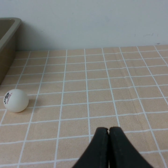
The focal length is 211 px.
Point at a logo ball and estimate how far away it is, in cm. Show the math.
Location: (16, 100)
Edges: (16, 88), (16, 112)
Apparent size = 112 - 88 = 24 px
Actual size ≈ 4.0 cm
Depth = focal length · actual size / apparent size = 211 · 4.0 / 24 = 35.2 cm
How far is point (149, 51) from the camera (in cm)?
55.6
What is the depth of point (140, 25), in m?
0.562
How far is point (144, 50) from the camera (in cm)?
56.2
